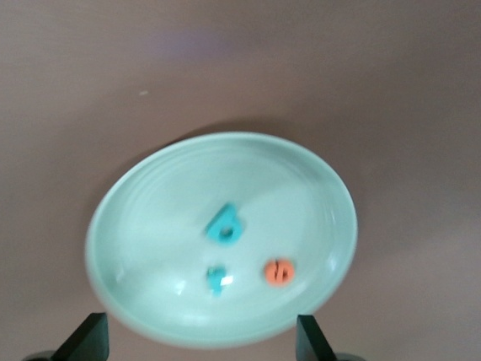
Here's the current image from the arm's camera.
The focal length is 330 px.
Q1. What forward distance along the gripper's pointing direction separates the fingertips from the pale mint-green round plate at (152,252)? (in cm) Round it.
A1. That'd be 9 centimeters.

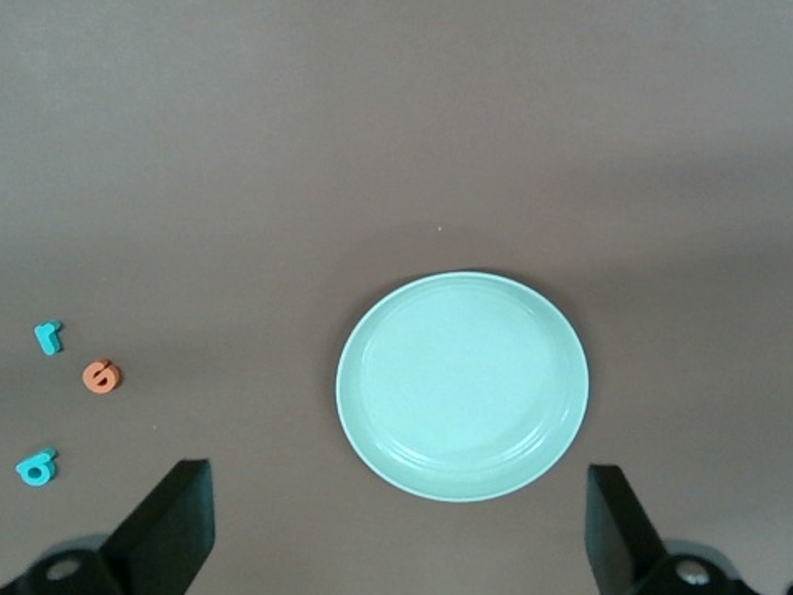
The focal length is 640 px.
Q2. What forward distance along the gripper's pointing direction separates the fingertips from the pale mint-green round plate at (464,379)? (in cm) Round it.
A2. That'd be 35 centimeters.

